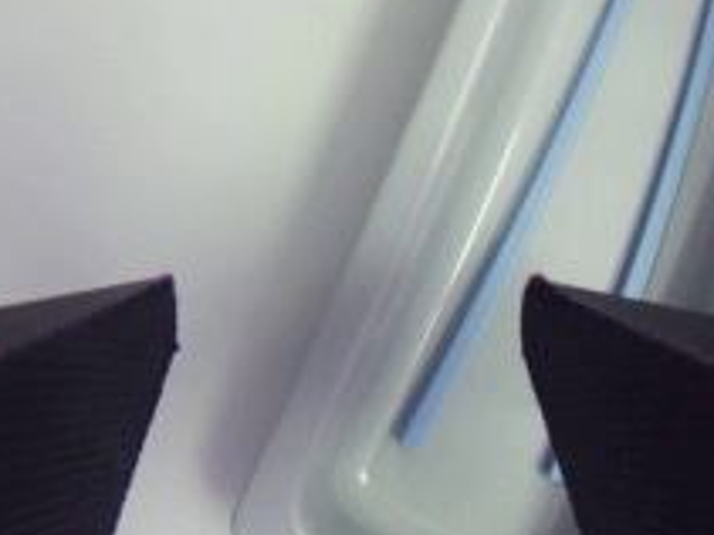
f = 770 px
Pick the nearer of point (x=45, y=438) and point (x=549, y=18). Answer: point (x=45, y=438)
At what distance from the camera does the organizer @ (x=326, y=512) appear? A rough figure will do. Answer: 17 cm
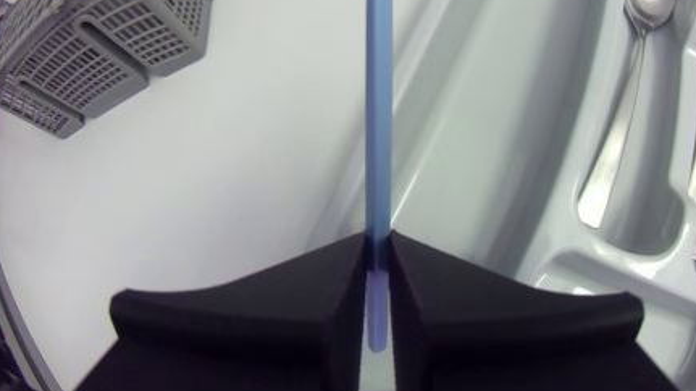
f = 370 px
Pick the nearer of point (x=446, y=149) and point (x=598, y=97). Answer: point (x=598, y=97)
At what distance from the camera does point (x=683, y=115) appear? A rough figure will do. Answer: 13 cm
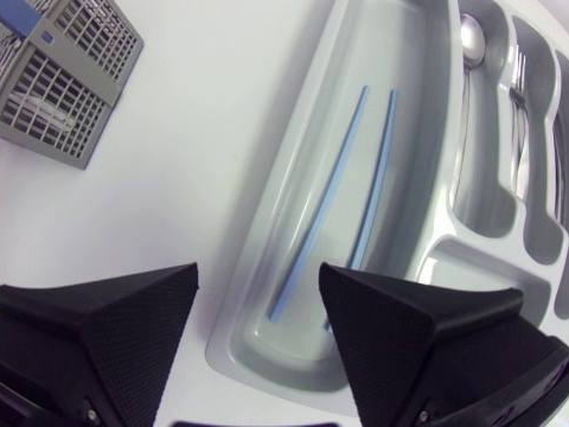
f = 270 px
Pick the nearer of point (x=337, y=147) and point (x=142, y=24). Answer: point (x=337, y=147)
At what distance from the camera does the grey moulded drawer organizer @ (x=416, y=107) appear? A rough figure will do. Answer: 17 cm
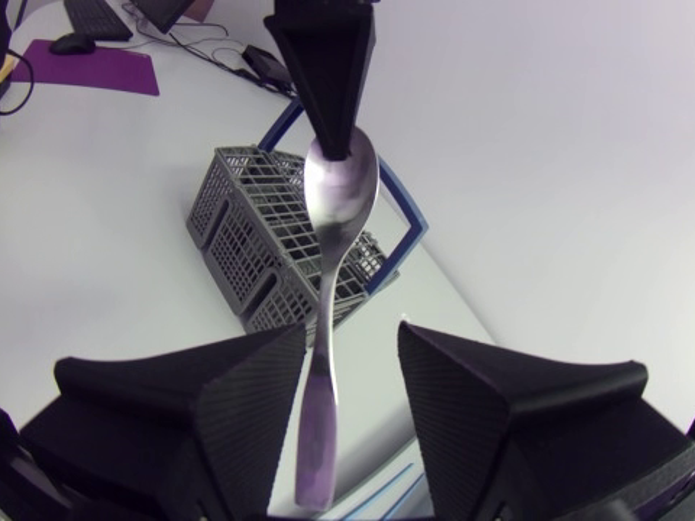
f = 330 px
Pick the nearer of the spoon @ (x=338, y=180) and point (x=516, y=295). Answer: the spoon @ (x=338, y=180)
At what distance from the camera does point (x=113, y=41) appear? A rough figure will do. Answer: 56 cm
